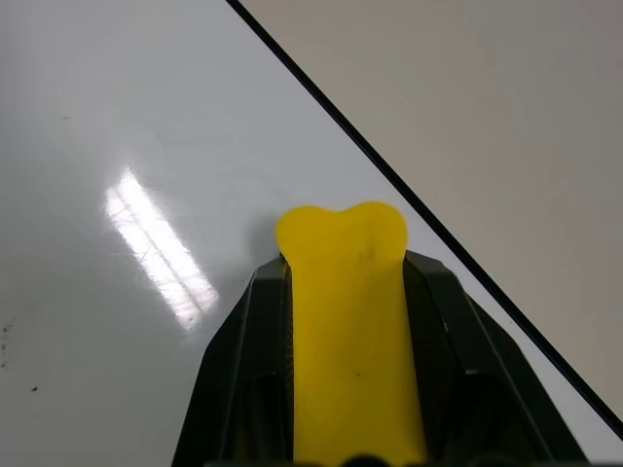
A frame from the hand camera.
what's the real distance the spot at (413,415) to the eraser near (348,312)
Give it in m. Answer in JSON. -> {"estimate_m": 0.024}
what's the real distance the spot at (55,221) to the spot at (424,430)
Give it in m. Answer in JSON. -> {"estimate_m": 0.107}
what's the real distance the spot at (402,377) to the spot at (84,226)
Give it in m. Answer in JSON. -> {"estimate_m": 0.094}
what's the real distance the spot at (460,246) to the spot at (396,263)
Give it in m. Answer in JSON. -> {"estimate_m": 0.040}
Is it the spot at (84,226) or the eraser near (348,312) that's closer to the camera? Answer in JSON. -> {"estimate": "eraser near (348,312)"}
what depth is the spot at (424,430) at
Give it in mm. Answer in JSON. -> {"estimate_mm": 73}
